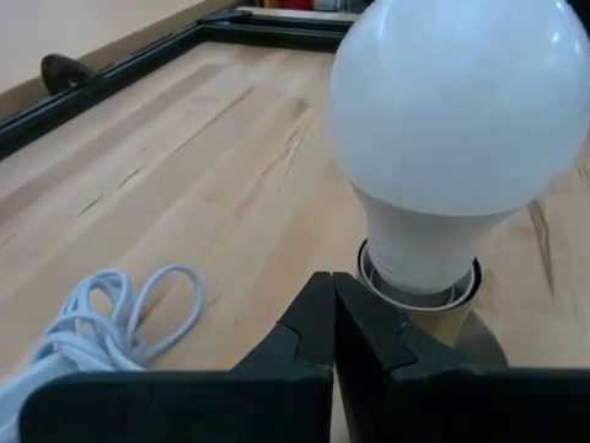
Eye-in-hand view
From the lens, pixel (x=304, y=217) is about 10.9 inches away.
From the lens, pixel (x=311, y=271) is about 9.4 inches away.
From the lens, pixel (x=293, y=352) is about 2.5 inches away.
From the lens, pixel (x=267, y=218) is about 10.9 inches away.
